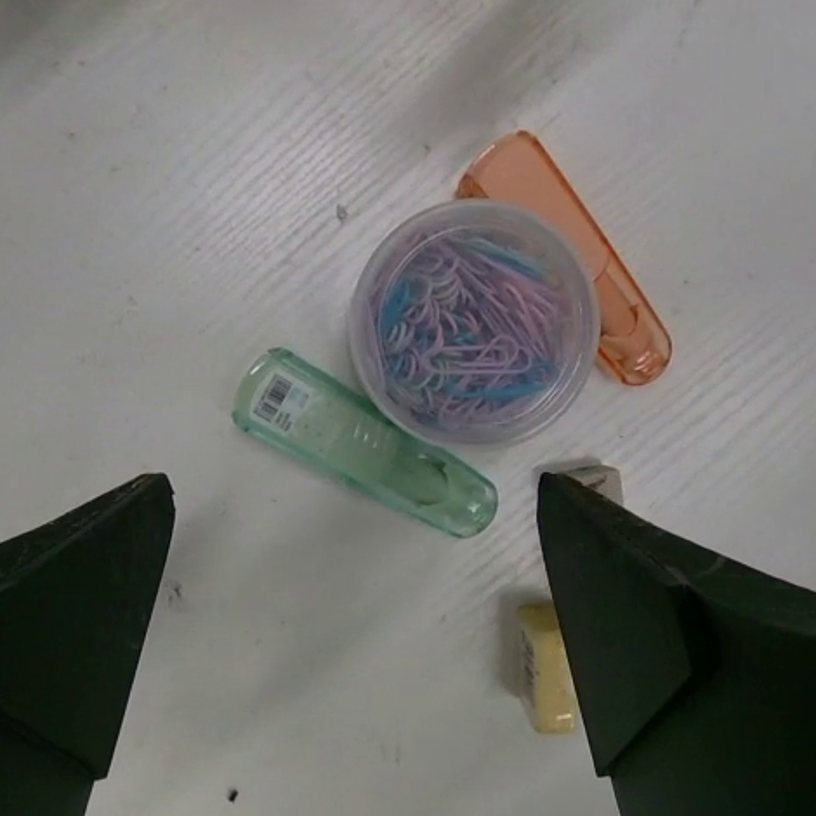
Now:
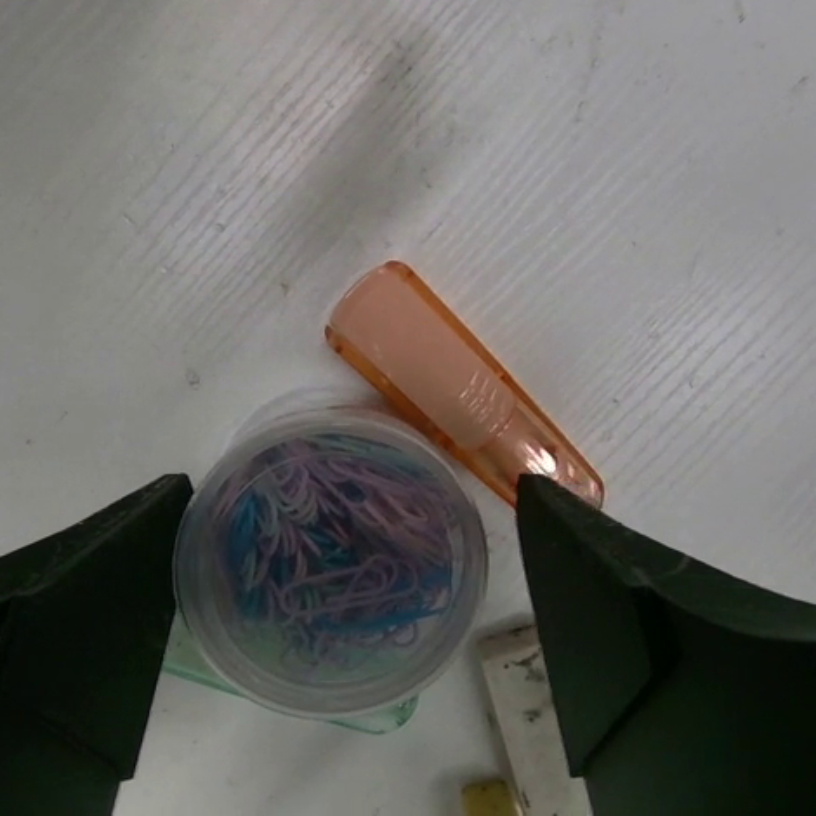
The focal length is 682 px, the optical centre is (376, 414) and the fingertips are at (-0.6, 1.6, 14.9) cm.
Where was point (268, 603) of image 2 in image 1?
[410, 363]
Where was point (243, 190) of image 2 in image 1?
[404, 64]
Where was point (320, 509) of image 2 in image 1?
[460, 296]
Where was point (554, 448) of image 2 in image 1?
[636, 307]
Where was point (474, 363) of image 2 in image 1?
[581, 224]
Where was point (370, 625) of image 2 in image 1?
[489, 395]
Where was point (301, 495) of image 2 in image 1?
[447, 279]
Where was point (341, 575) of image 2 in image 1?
[471, 350]
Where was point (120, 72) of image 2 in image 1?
out of view
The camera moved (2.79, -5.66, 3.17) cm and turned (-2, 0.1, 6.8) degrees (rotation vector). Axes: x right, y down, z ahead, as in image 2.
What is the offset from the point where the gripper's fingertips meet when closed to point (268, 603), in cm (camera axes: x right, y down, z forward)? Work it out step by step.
Same point in image 1: (410, 363)
Lens distortion: small
Corrected for the turn = (410, 363) rotated by (2, -0.1, -6.8) degrees = (401, 335)
Shift in y = 335 - 603 = -268 px
Pixels from centre = 335 - 414 = -79 px
Depth = (focal length · move down - pixels from centre · move ahead) / shift = (682 · (-5.66) - (-79) · 3.17) / (-268) = (-3860.12 - (-250.43)) / (-268) = -3609.69 / (-268) = 13.5 cm
Right of the camera = (x - centre x) · depth / focal length = (268 - 376) · 13.5 / 682 = -2.1 cm
Down from the camera = (y - centre y) · depth / focal length = (603 - 414) · 13.5 / 682 = 3.7 cm
Offset = (right, down, depth) - fingertips = (-2.1, 3.7, 13.5) - (-0.6, 1.6, 14.9) = (-1.5, 2.1, -1.4) cm
Would closing now pinch that exact spot? maybe
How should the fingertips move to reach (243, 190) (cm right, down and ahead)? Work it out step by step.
Same point in image 1: (404, 64)
Lens distortion: small
Corrected for the turn = (404, 64) rotated by (2, -0.1, -6.8) degrees = (359, 33)
Shift in y = 33 - 190 = -157 px
Pixels from centre = 33 - 414 = -381 px
Depth = (focal length · move down - pixels from centre · move ahead) / shift = (682 · (-5.66) - (-381) · 3.17) / (-157) = (-3860.12 - (-1207.77)) / (-157) = -2652.35 / (-157) = 16.9 cm
Right of the camera = (x - centre x) · depth / focal length = (243 - 376) · 16.9 / 682 = -3.3 cm
Down from the camera = (y - centre y) · depth / focal length = (190 - 414) · 16.9 / 682 = -5.6 cm
Offset = (right, down, depth) - fingertips = (-3.3, -5.6, 16.9) - (-0.6, 1.6, 14.9) = (-2.7, -7.2, 2.0) cm
Would closing now pinch that exact spot? no
